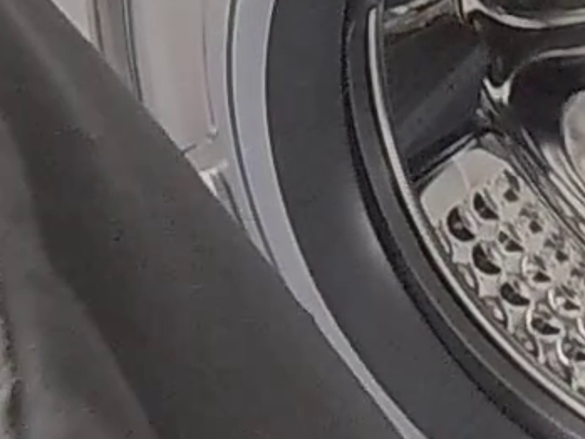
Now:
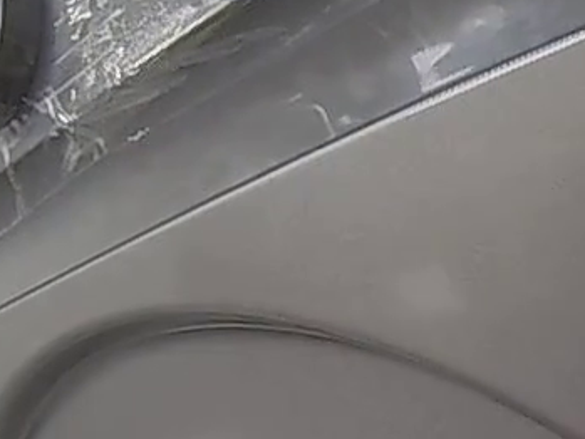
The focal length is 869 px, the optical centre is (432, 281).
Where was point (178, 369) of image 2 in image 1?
out of view
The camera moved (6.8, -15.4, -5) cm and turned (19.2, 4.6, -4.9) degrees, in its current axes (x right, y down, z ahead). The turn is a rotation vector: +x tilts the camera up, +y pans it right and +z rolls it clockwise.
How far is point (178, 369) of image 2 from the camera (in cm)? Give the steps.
In image 1: out of view, so can't triangulate
Depth: about 26.7 cm
